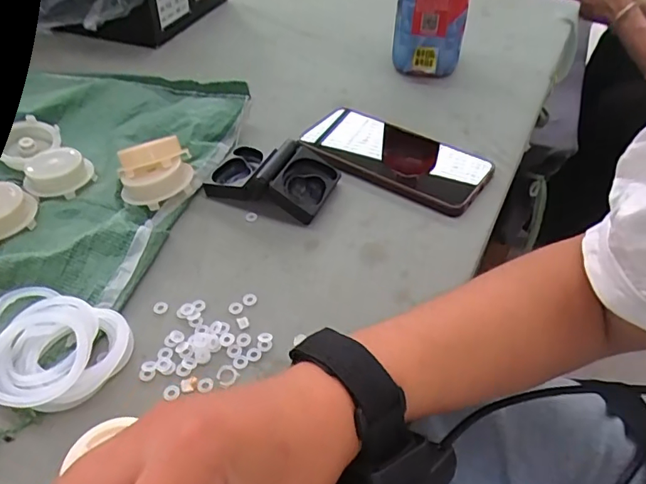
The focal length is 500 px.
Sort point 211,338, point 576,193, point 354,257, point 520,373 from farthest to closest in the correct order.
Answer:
point 576,193, point 354,257, point 211,338, point 520,373

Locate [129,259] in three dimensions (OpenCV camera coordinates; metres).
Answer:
(-0.135, 0.012, 0.346)

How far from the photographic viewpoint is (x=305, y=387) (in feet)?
0.672

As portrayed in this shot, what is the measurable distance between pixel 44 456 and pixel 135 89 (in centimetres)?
36.5

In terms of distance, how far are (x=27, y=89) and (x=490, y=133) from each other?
490mm

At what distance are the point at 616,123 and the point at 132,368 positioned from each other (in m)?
0.835

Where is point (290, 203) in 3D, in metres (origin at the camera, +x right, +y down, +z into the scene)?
(-0.025, -0.030, 0.385)

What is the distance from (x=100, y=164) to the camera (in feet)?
1.452

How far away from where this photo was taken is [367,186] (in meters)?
0.427

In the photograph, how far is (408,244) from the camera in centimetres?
38.0

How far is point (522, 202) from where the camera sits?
2.898 ft

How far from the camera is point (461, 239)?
38.5 centimetres

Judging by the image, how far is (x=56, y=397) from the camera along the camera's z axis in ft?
0.889

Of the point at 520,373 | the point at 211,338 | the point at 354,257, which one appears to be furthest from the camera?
the point at 354,257

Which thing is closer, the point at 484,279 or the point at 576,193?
the point at 484,279

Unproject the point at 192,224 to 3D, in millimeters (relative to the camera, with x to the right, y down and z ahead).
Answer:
(-104, -14, 395)

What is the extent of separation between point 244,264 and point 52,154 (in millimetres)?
196

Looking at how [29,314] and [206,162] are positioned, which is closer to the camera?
[29,314]

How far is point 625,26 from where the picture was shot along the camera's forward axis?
0.852 metres

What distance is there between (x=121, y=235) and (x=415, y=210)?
0.741ft

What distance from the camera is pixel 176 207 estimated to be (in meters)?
0.394

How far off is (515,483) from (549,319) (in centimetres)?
13.3

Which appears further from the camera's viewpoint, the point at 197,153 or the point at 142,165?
the point at 197,153
